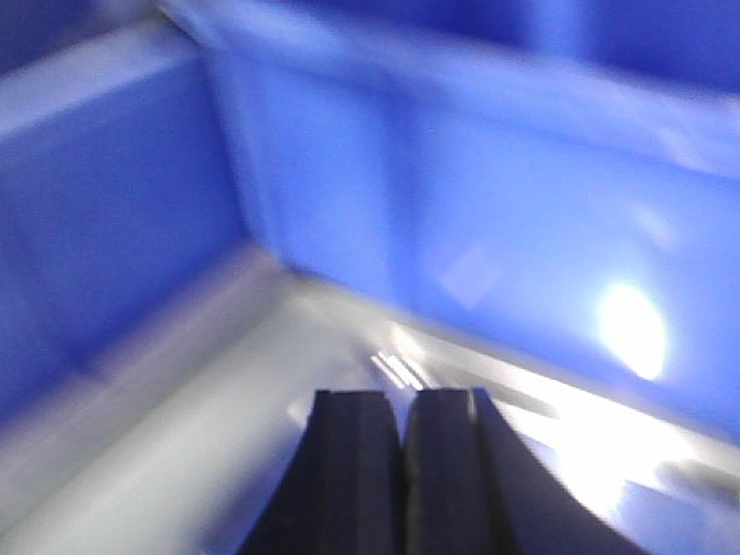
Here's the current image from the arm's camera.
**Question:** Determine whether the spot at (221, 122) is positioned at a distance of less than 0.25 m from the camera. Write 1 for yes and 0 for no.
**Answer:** 0

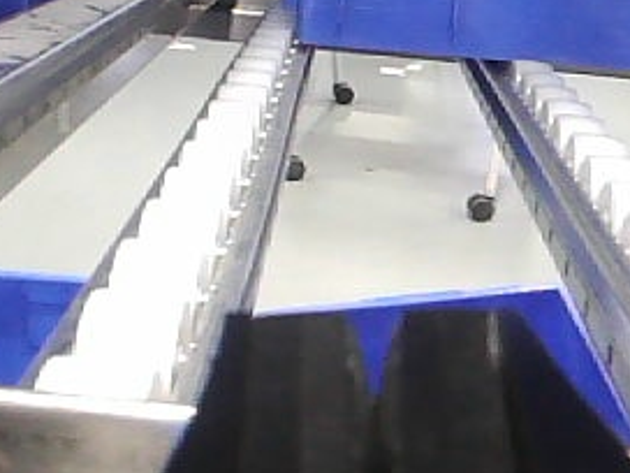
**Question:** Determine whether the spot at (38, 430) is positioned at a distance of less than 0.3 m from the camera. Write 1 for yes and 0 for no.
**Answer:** 1

